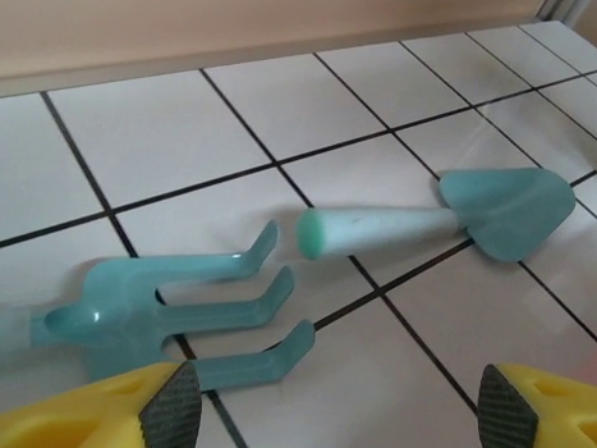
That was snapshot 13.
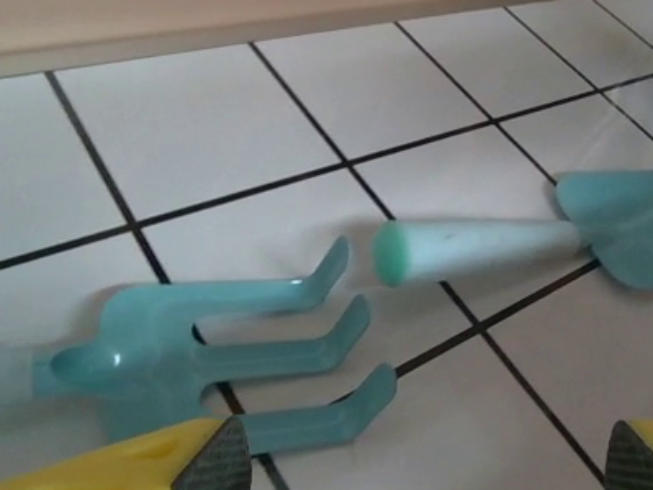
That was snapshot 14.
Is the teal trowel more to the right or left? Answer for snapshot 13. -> right
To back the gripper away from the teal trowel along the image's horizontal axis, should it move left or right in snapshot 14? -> left
